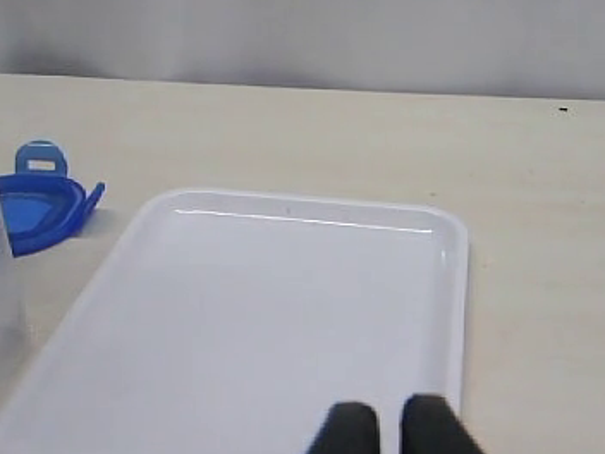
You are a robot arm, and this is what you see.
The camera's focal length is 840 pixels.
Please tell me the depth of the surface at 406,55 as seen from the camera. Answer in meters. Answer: The surface at 406,55 sits about 0.696 meters away.
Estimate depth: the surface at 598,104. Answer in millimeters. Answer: That's 689 millimeters.
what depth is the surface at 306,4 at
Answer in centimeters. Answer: Estimated at 68.5 centimeters.
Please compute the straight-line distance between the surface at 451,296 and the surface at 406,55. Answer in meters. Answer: Straight line: 0.302 meters.
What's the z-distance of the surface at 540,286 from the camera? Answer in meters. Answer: Approximately 0.469 meters.
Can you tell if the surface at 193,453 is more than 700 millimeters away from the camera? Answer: No.
